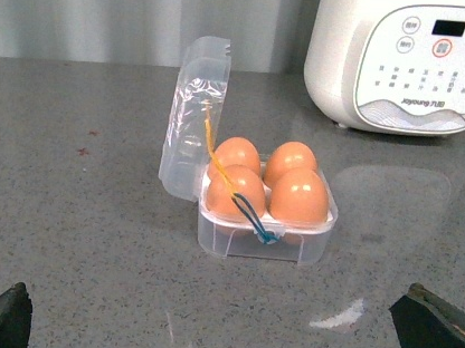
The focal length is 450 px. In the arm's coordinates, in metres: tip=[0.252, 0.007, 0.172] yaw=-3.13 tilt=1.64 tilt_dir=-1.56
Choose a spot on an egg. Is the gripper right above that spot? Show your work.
Egg: pixel (291, 155)
Where the gripper would land: below the picture
Offset right in the picture ≈ 0.084 m
Offset up in the picture ≈ 0.241 m
Picture right, in the arm's axes = (cos(yaw), sin(yaw)) = (cos(-3.13), sin(-3.13)) = (-1.000, -0.012)
Picture up, in the arm's axes = (-sin(yaw), cos(yaw)) = (0.012, -1.000)
Move = offset right × picture right + offset up × picture up = 0.084 × (-1.000, -0.012) + 0.241 × (0.012, -1.000) = (-0.081, -0.242) m
New position = tip + move = (0.252, 0.007) + (-0.081, -0.242) = (0.171, -0.235) m
Distance to move = √((-0.081)² + (-0.242)²) = 0.255 m
Lined up (within 0.02 m)? 0.255 ≥ 0.02, so no
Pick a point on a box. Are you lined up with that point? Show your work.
Box: pixel (216, 233)
Where the gripper would land: below the picture
Offset right in the picture ≈ 0.025 m
Offset up in the picture ≈ 0.191 m
Picture right, in the arm's axes = (cos(yaw), sin(yaw)) = (cos(-3.13), sin(-3.13)) = (-1.000, -0.012)
Picture up, in the arm's axes = (-sin(yaw), cos(yaw)) = (0.012, -1.000)
Move = offset right × picture right + offset up × picture up = 0.025 × (-1.000, -0.012) + 0.191 × (0.012, -1.000) = (-0.023, -0.191) m
New position = tip + move = (0.252, 0.007) + (-0.023, -0.191) = (0.229, -0.184) m
Distance to move = √((-0.023)² + (-0.191)²) = 0.192 m
Lined up (within 0.02 m)? 0.192 ≥ 0.02, so no
